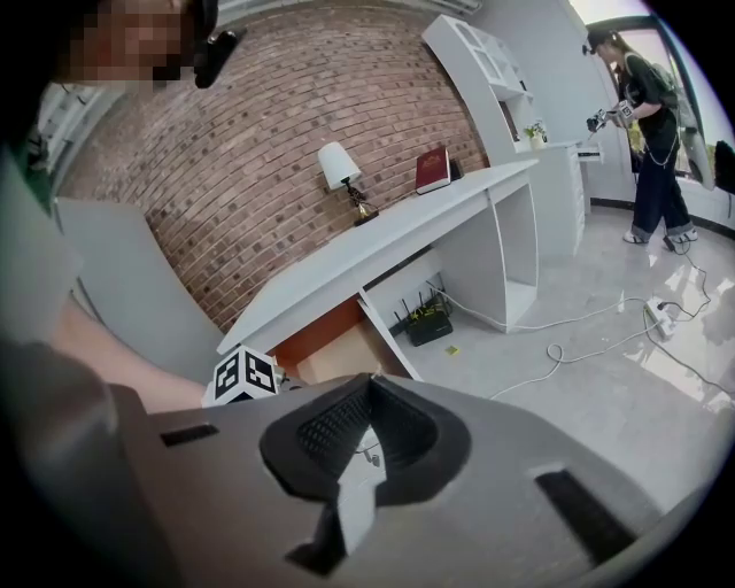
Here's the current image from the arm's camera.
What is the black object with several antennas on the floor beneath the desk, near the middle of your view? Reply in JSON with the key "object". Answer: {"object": "wireless router"}
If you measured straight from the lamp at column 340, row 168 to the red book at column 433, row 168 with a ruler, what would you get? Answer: 40.1 cm
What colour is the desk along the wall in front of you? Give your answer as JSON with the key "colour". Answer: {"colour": "white"}
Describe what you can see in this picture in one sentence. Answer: A fisheye view over a gripper shows a room with a brick-patterned wall, a long desk holding a lamp and a book, cables across a shiny floor, and a person in dark clothes standing near a window on the right.
